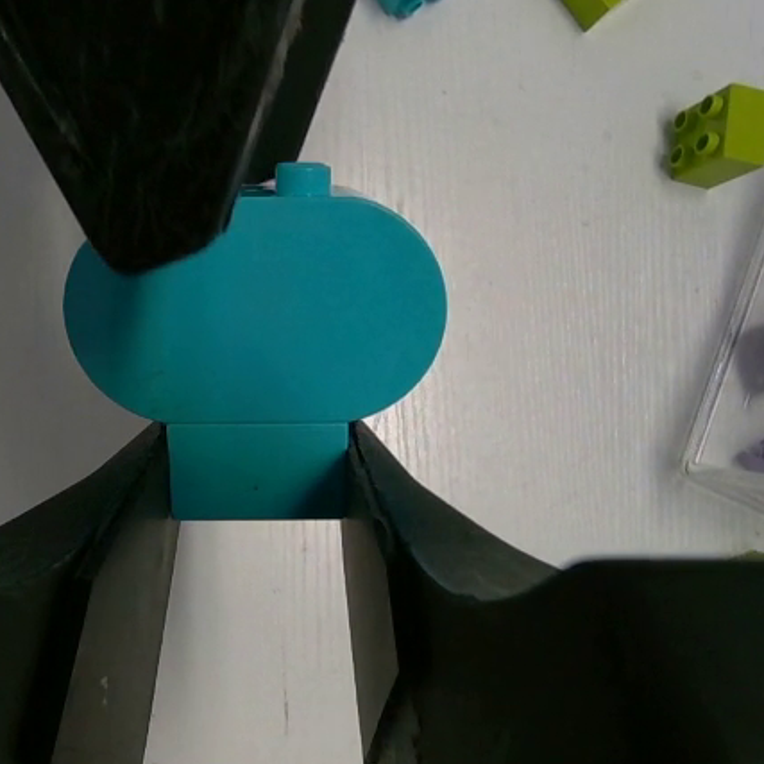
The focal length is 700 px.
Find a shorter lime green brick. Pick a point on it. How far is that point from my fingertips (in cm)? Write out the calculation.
Where the fingertips would meet: pixel (262, 435), depth ~ 14.9 cm
Shorter lime green brick: pixel (718, 140), depth ~ 28.1 cm
Ahead = object depth - fingertip depth = 28.1 - 14.9 = 13.2 cm
Right of the fingertips ~ 17.9 cm
Down from the fingertips ~ -10.4 cm
Distance = sqrt(ahead**2 + right**2 + down**2) = sqrt(13.2**2 + 17.9**2 + (-10.4)**2) = 24.6 cm
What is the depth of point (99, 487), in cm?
10.4
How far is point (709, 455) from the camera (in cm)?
30.1
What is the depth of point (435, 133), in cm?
29.3
